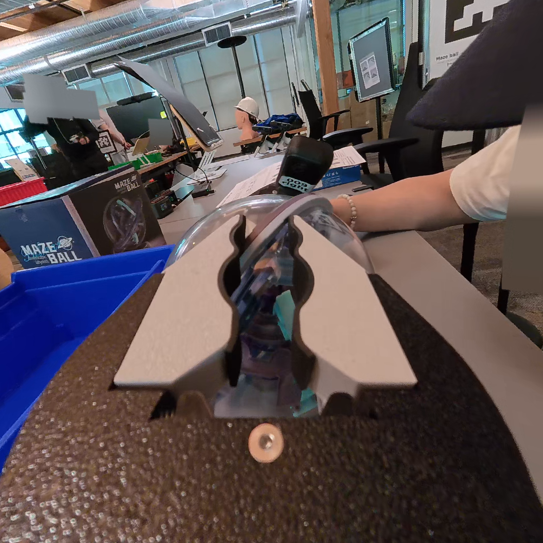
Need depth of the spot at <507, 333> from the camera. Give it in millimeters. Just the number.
244
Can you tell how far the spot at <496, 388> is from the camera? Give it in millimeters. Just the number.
207
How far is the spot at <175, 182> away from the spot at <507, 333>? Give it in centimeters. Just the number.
451.3
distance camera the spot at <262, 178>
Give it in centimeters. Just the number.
88.7
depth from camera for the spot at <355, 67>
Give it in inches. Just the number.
57.9
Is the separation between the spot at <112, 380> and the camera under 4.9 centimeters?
no
